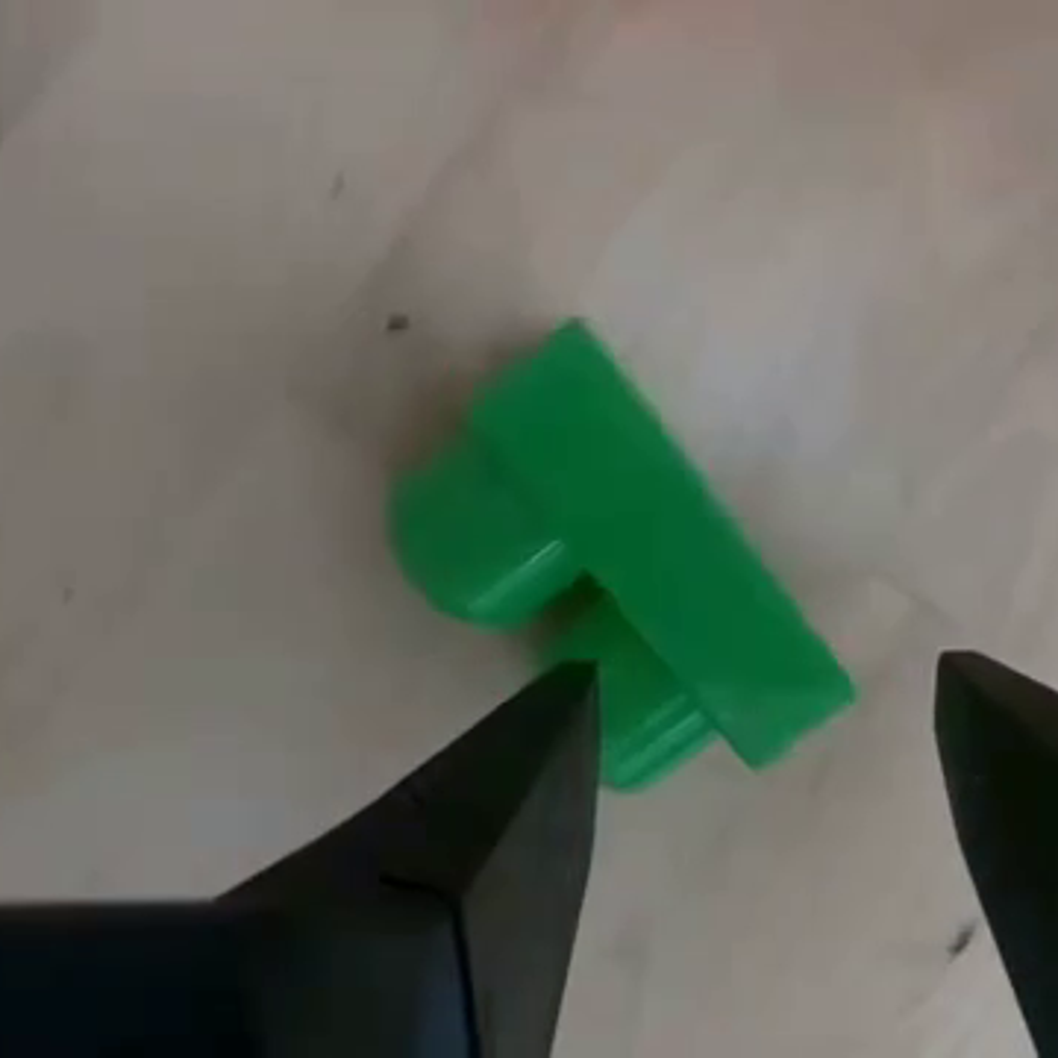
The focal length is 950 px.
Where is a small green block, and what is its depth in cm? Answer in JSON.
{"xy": [601, 565], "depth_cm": 11.7}
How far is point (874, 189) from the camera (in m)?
0.154
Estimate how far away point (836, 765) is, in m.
0.164
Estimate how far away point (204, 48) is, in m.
0.129
